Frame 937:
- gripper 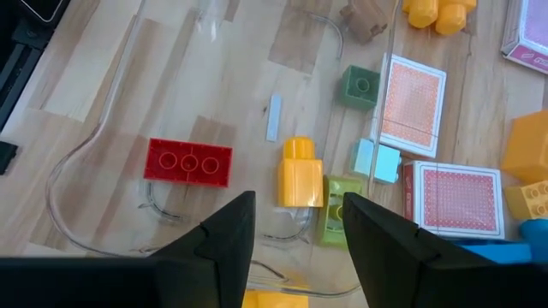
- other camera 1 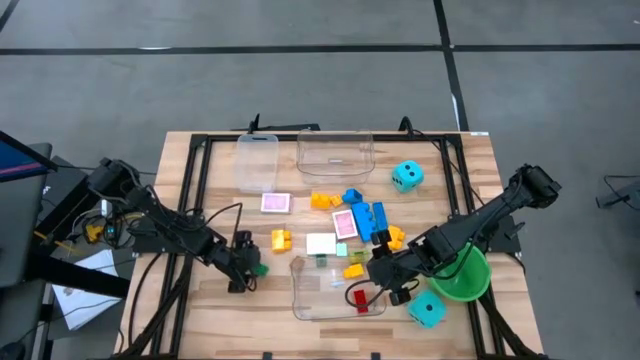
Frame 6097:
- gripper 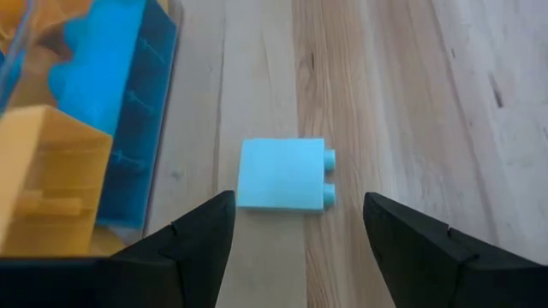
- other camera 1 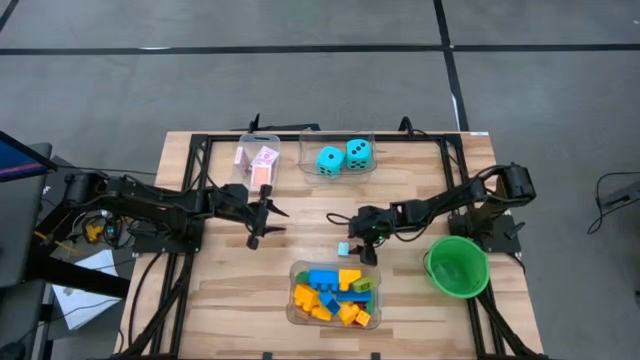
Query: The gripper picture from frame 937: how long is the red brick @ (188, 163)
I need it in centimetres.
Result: 6.4 cm
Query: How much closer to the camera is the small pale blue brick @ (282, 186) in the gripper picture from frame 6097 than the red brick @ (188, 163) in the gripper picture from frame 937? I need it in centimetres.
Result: 9.2 cm
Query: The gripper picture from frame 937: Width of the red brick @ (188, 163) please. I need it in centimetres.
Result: 3.3 cm
